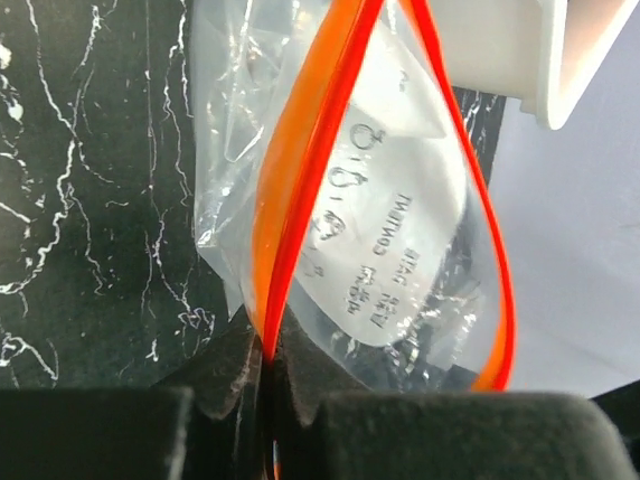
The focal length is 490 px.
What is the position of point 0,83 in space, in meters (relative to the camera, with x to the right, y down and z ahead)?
(-0.131, -0.064, 0.186)

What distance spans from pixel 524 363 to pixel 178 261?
0.71m

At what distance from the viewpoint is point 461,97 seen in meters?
0.57

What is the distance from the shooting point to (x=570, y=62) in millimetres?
378

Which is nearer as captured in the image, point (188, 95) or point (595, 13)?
point (188, 95)

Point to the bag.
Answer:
(392, 240)

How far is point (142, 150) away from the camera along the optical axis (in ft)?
0.82

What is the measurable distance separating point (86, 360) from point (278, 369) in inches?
8.26

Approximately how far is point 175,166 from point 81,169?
0.06 meters

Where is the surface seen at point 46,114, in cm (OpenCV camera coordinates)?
(-12.2, -5.6, 20.4)

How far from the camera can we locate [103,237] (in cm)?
24.4

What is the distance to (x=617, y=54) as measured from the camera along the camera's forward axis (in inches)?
25.67

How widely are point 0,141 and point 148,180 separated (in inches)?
3.07

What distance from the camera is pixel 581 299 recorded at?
0.75 meters

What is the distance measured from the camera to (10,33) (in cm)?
18.4

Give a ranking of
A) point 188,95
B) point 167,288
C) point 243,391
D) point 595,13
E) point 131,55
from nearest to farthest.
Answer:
point 243,391 → point 131,55 → point 188,95 → point 167,288 → point 595,13

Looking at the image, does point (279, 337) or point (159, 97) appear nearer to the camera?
point (279, 337)

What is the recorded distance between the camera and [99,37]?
0.21 m
